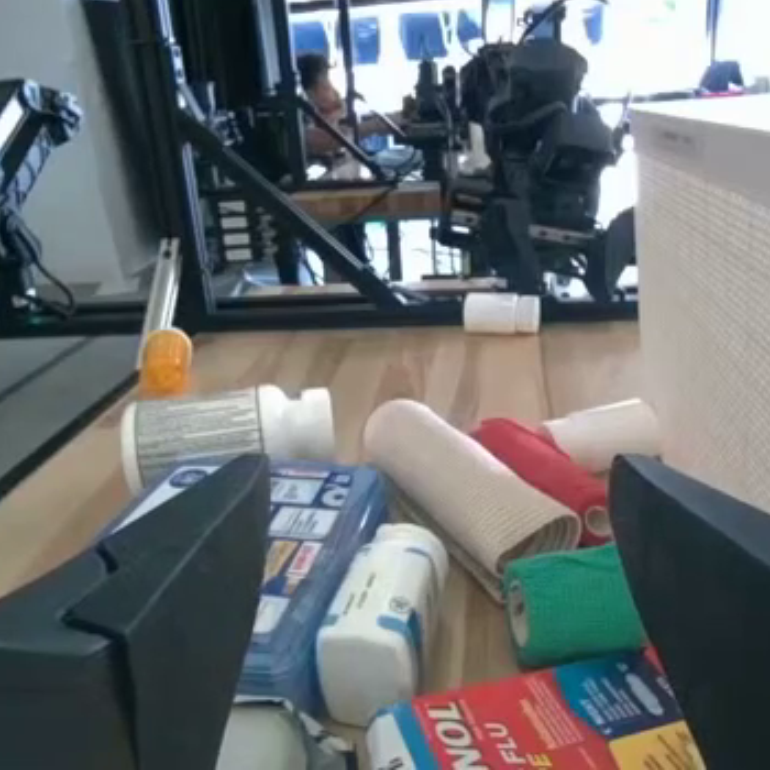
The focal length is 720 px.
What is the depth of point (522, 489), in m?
0.36
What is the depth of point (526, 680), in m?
0.26
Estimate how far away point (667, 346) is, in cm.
37.7
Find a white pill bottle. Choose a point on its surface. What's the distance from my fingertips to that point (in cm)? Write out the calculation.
Where the fingertips would meet: at (460, 494), depth ≈ 10.9 cm
White pill bottle: at (381, 617), depth ≈ 28.0 cm
Forward = object depth − fingertip depth = 28.0 − 10.9 = 17.1 cm
Right of the fingertips ≈ -1.4 cm
Down from the fingertips ≈ 7.8 cm
Total distance = √(forward² + right² + down²) = √(17.1² + (-1.4)² + 7.8²) = 18.8 cm
